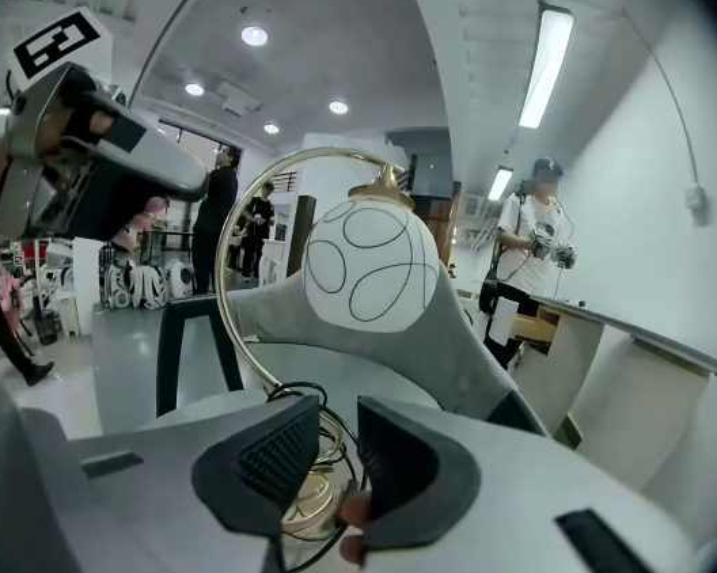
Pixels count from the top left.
I want the one farther from the camera, the spot at (298, 477) or the spot at (403, 183).
A: the spot at (298, 477) B: the spot at (403, 183)
Answer: B
Which has the larger depth value, the spot at (160, 370) or the spot at (387, 117)?
A: the spot at (160, 370) B: the spot at (387, 117)
Answer: B
What is the true 3D distance from the spot at (403, 183) to the spot at (298, 477)?
A: 11.77 m B: 5.60 m
Answer: B
Which sits further from the lens, the spot at (501, 230) or the spot at (474, 250)?
A: the spot at (474, 250) B: the spot at (501, 230)
Answer: A
What distance is the spot at (513, 285) from the camera at?
A: 0.29 m B: 0.60 m C: 1.25 m
Answer: C
